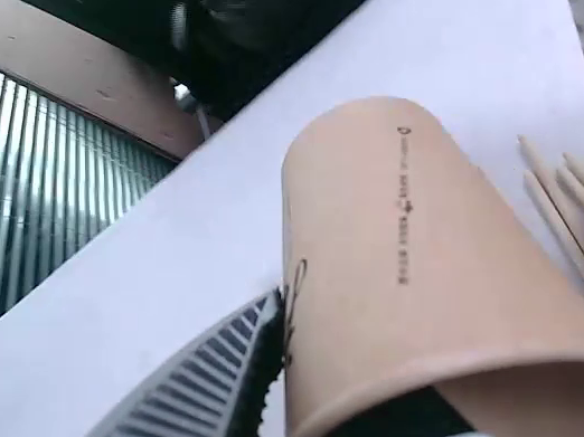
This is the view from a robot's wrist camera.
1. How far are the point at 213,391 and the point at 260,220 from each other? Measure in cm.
Roughly 28.9 cm in a straight line.
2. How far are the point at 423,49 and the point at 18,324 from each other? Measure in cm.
Roughly 48.3 cm in a straight line.
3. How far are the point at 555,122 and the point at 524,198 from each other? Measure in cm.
Roughly 4.6 cm in a straight line.
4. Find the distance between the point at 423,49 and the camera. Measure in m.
Looks like 0.347 m.
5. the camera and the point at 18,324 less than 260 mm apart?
No.
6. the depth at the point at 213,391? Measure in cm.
9.5 cm from the camera.
